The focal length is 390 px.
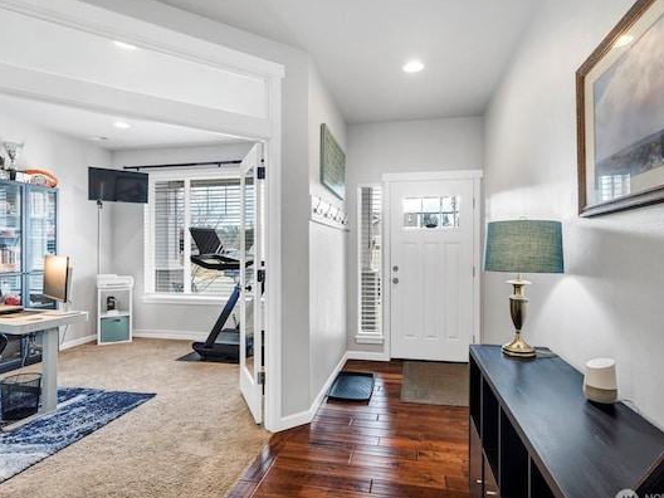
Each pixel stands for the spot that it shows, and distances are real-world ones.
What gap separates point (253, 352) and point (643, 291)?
92.9 inches

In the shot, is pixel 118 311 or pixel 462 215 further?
pixel 118 311

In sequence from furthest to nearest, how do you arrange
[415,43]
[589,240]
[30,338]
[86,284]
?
[86,284]
[30,338]
[415,43]
[589,240]

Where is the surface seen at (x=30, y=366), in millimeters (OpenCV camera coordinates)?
(-3206, 1252, 4059)

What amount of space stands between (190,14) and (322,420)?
2810mm

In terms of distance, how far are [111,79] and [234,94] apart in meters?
0.72

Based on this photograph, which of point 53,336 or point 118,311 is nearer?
point 53,336

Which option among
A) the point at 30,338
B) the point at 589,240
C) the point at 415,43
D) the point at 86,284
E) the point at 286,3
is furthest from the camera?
the point at 86,284

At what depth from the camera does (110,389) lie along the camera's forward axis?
3.39 m

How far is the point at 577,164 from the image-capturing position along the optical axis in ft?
5.37

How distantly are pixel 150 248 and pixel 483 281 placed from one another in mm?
4388

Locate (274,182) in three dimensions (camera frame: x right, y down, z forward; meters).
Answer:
(-0.38, -0.44, 2.57)

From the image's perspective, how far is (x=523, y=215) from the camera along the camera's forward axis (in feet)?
8.37

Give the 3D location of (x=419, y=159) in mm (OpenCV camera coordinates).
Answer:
(973, -1001, 4308)

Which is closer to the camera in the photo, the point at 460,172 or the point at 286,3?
the point at 286,3

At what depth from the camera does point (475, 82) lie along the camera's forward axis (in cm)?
334

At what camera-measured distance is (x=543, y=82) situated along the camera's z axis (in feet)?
7.10

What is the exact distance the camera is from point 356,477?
209 centimetres

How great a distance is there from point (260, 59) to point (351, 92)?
1206 mm

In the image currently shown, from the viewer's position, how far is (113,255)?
546cm

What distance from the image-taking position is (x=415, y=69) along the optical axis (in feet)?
10.2

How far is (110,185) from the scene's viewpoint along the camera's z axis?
490 cm

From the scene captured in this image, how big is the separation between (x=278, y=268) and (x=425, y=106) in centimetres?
242
